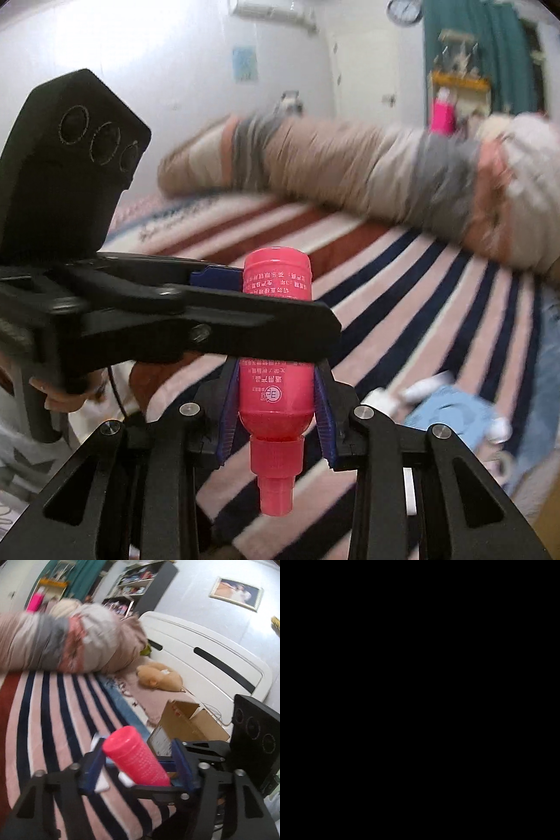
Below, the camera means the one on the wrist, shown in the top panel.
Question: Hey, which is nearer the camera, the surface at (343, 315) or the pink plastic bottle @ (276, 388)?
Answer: The pink plastic bottle @ (276, 388)

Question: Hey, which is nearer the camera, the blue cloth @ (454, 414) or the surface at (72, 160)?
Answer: The surface at (72, 160)

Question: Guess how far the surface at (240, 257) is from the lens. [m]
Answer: 0.525 metres

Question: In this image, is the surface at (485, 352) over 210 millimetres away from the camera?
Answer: Yes

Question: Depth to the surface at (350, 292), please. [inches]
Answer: 16.4 inches

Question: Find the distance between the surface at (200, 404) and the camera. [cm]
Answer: 7.9 centimetres

